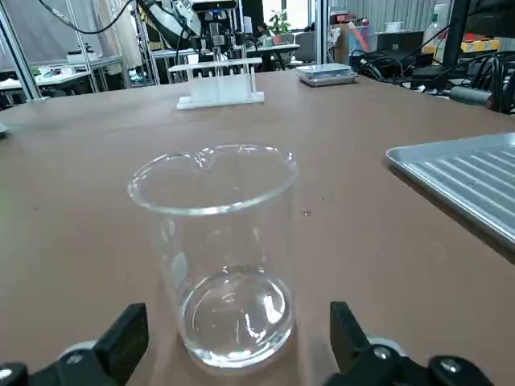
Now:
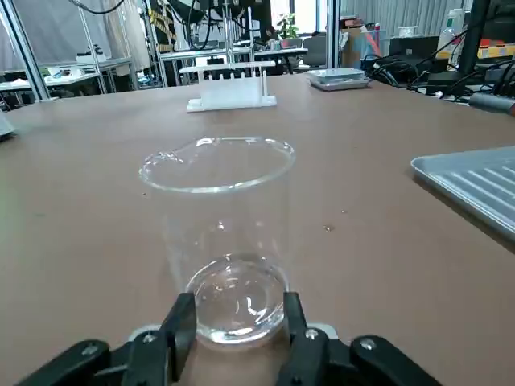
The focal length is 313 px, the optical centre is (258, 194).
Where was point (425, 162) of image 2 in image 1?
[400, 153]
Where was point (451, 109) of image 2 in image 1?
[432, 103]
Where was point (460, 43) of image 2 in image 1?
[445, 38]
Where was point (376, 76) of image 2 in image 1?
[363, 71]
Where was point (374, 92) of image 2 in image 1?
[360, 86]
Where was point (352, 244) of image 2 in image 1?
[327, 228]
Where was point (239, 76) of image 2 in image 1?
[228, 74]
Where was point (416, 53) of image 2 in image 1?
[402, 48]
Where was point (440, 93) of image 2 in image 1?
[423, 87]
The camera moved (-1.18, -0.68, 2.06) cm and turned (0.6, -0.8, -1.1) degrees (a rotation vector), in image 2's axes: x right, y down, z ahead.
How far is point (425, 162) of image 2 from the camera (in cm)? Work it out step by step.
Same point in image 1: (400, 153)
Lens distortion: small
Without the rotation = (400, 153) rotated by (-0.6, 0.8, 1.1) degrees = (406, 159)
Shift in x = 406 - 425 = -19 px
Pixels from centre = 406 - 258 = 148 px
Depth = (focal length · move right - pixels from centre · move ahead) / shift = (313 · (-1.18) - 148 · 2.06) / (-19) = (-369.34 - 304.88) / (-19) = -674.22 / (-19) = 35.5 cm
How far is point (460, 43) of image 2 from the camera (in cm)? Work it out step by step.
Same point in image 1: (445, 38)
Lens distortion: small
Without the rotation = (445, 38) rotated by (-0.6, 0.8, 1.1) degrees = (453, 44)
Shift in x = 453 - 460 = -7 px, too small to triangulate
Estimated depth ≈ 102.1 cm
